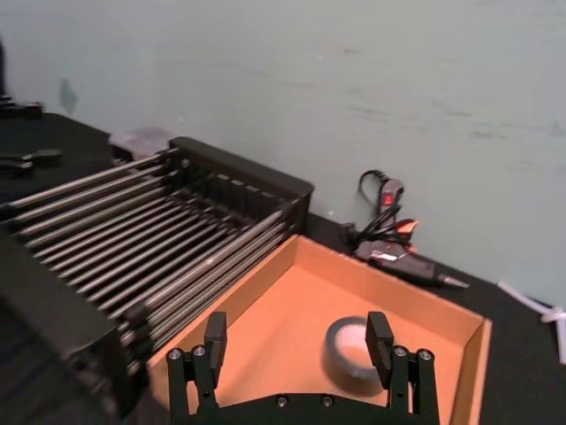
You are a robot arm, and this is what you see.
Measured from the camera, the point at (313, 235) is 46 cm away.
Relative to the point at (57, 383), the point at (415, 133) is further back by 12 cm.
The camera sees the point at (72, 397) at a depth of 25 cm.
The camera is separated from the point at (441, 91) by 35 cm.
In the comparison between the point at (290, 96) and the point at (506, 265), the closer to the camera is the point at (506, 265).
